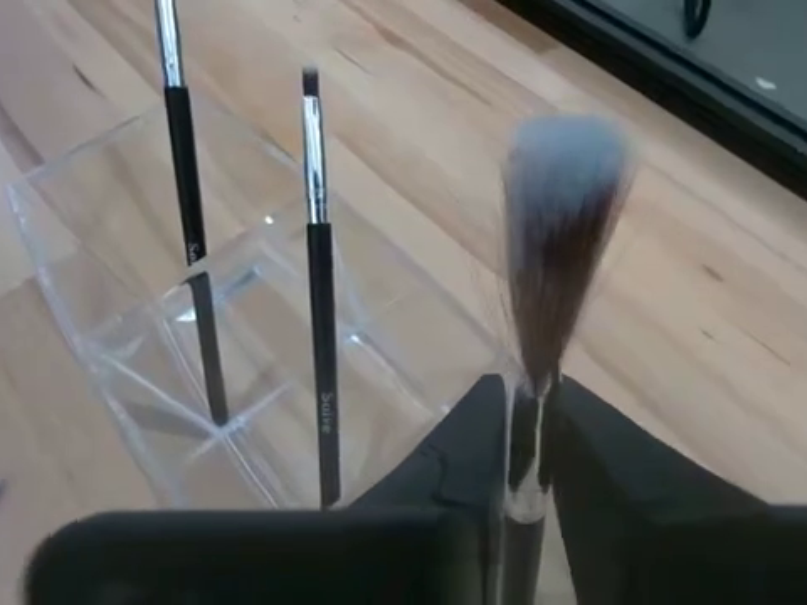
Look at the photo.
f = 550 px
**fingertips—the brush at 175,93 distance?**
Right now, the brush at 175,93 is 12.4 cm from the gripper tips.

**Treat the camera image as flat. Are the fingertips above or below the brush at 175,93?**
The fingertips appear below the brush at 175,93 in the camera image.

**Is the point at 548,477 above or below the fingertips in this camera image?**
In the camera image, the point at 548,477 is below the fingertips.

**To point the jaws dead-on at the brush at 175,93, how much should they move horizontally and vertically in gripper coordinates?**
The in-plane displacement from the gripper axis to the brush at 175,93 amounts to 9.1 cm left and 5.8 cm up.

